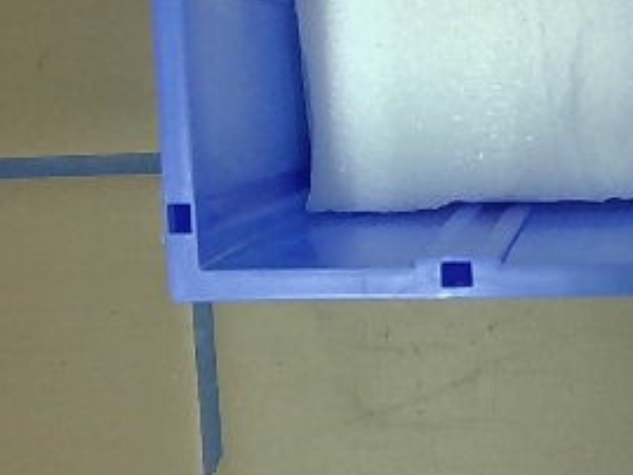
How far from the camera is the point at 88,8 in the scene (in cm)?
52.9

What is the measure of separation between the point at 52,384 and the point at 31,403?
15 millimetres

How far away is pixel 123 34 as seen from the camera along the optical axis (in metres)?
0.527

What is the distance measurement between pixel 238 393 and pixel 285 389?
0.92 inches

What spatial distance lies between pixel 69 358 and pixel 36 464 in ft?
0.187

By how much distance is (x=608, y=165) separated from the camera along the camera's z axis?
0.442 metres

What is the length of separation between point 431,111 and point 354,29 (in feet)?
0.158

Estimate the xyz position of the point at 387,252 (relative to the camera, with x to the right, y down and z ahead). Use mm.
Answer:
(25, 6, 393)

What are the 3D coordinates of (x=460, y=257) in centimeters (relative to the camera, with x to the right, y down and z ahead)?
(4.7, 0.7, 35.7)

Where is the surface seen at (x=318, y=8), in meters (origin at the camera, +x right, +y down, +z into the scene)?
(0.001, -0.097, 0.464)

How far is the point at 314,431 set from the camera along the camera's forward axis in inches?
20.95

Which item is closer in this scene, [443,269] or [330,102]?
[443,269]

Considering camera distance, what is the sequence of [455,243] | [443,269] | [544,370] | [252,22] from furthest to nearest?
[544,370] → [252,22] → [455,243] → [443,269]

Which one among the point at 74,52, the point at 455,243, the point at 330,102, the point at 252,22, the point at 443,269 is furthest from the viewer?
the point at 74,52

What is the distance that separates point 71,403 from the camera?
562 millimetres

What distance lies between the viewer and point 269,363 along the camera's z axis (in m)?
0.533

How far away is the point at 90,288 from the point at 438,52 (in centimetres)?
21.1

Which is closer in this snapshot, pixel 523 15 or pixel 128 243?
pixel 523 15

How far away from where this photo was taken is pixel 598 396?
0.494 meters

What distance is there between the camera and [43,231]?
21.74 inches

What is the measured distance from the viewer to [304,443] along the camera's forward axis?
534mm

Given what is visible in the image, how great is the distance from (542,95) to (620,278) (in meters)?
0.128

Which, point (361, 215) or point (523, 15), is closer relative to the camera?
point (523, 15)
